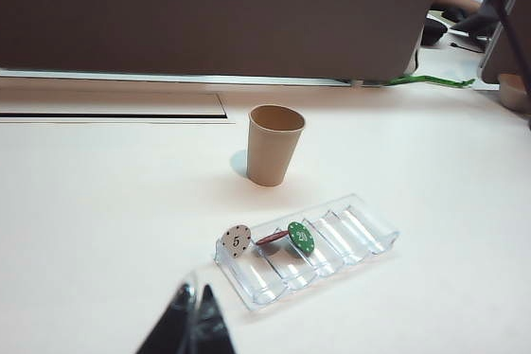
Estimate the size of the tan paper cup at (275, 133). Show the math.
True span ≈ 10.9 cm
Edge pixels: (273, 185), (277, 105)
Apparent span = √((277 − 273)² + (185 − 105)²) = 80 px
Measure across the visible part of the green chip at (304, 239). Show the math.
True span ≈ 3.9 cm
Edge pixels: (289, 224), (313, 249)
Apparent span = √((313 − 289)² + (249 − 224)²) = 35 px
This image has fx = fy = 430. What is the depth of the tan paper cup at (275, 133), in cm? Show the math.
Distance = focal length × true span ÷ apparent span = 430 × 10.9 ÷ 80 = 58.6 cm
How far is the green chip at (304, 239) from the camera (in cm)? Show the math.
Distance = focal length × true span ÷ apparent span = 430 × 3.9 ÷ 35 = 47.9 cm
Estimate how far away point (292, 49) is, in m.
0.83
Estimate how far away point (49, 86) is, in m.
0.74
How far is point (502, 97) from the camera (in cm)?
96.0
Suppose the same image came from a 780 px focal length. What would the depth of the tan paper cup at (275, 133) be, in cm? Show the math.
Distance = focal length × true span ÷ apparent span = 780 × 10.9 ÷ 80 = 106.3 cm
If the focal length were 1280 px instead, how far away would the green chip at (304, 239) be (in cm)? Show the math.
Distance = focal length × true span ÷ apparent span = 1280 × 3.9 ÷ 35 = 142.6 cm
